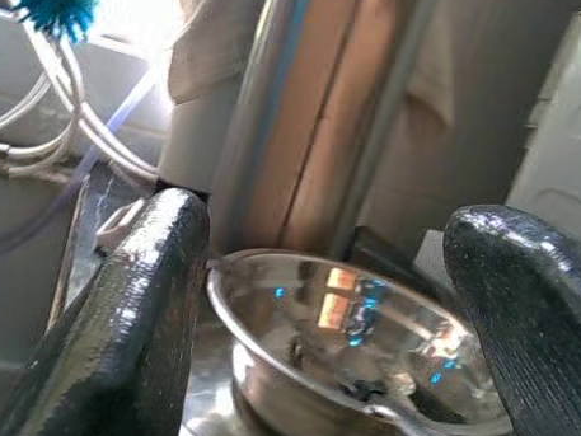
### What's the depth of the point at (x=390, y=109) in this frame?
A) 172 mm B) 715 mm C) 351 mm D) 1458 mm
C

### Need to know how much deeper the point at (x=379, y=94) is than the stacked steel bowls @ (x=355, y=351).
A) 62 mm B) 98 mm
A

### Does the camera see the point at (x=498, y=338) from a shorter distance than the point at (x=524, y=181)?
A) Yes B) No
A

